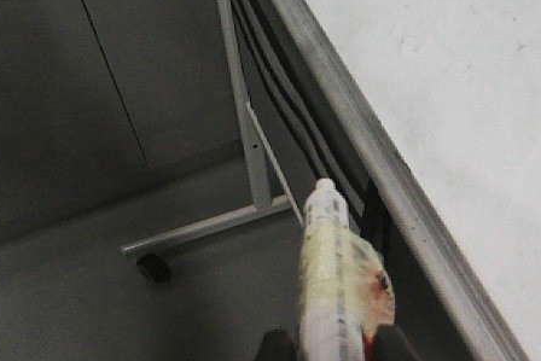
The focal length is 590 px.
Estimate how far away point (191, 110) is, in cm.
120.3
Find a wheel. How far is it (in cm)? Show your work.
Pixel: (155, 267)
Edge pixels: (143, 257), (167, 281)
Size in pixels = √((167 − 143)² + (281 − 257)²) = 34 px
True size ≈ 7.4 cm
Distance from the camera = focal length × true size / size in pixels = 590 × 7.4 / 34 = 128.4 cm
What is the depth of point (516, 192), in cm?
25.3
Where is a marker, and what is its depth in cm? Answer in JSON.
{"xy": [332, 287], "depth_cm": 12.2}
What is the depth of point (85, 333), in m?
1.22
